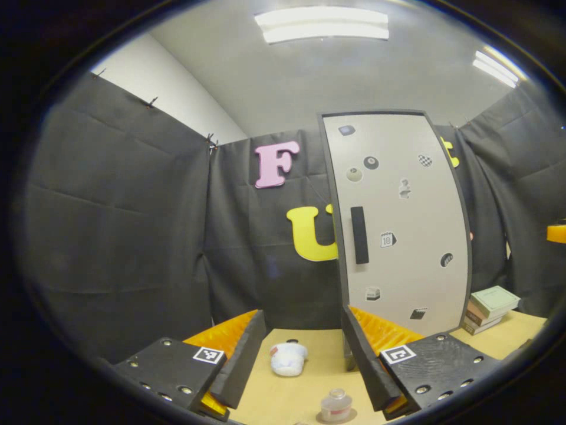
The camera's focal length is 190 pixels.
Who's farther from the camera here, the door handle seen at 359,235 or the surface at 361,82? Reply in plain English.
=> Of the door handle seen at 359,235 and the surface at 361,82, the one with the larger depth is the surface at 361,82.
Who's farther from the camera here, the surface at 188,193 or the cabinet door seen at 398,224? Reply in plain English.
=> Of the surface at 188,193 and the cabinet door seen at 398,224, the one with the larger depth is the surface at 188,193.
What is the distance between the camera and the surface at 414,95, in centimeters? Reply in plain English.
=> From the viewpoint of this photo, the surface at 414,95 is 165.5 centimeters away.
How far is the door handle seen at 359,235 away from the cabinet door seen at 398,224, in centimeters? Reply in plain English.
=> The distance of the door handle seen at 359,235 from the cabinet door seen at 398,224 is about 12.0 centimeters.
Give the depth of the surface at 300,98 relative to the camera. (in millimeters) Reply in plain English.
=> The range from the camera to the surface at 300,98 is 2325 millimeters.
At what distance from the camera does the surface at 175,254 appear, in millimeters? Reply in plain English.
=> From the lens, the surface at 175,254 is about 944 millimeters away.
